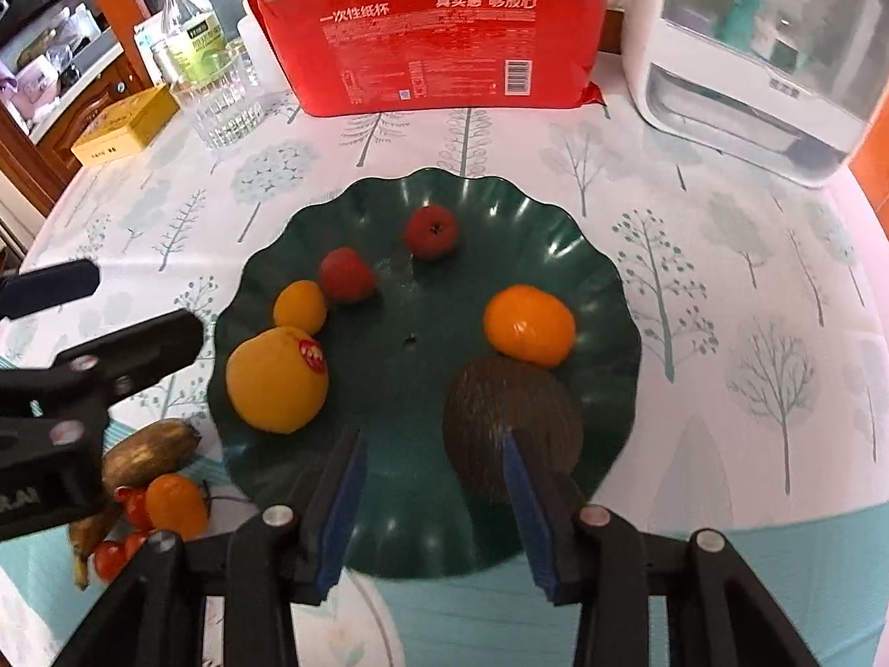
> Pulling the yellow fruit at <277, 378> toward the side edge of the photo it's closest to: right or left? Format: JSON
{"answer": "left"}
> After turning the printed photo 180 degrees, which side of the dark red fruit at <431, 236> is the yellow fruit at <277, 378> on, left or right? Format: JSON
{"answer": "right"}
